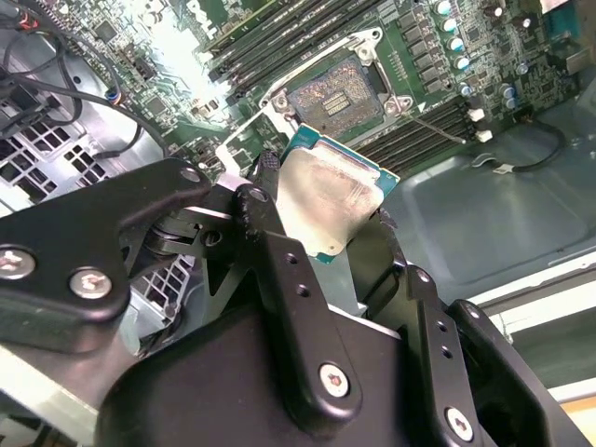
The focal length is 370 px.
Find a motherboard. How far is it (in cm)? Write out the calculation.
Position in the image: (408, 81)
Edges: (122, 88), (576, 88)
Span in pixels = 576 - 122 = 454 px
True span ≈ 34.4 cm
Depth = focal length · true span / span in pixels = 370 · 34.4 / 454 = 28.0 cm
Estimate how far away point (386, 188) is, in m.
0.144
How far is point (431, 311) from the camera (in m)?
0.098
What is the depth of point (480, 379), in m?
0.098
